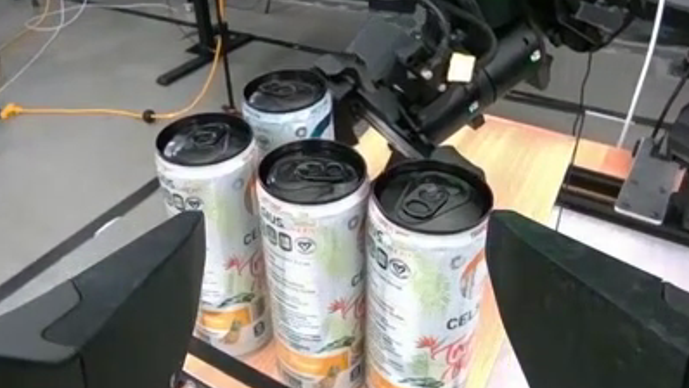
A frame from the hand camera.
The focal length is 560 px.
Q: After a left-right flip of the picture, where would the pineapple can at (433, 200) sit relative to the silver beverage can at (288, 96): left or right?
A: left
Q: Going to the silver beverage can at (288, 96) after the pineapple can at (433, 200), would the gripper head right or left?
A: left
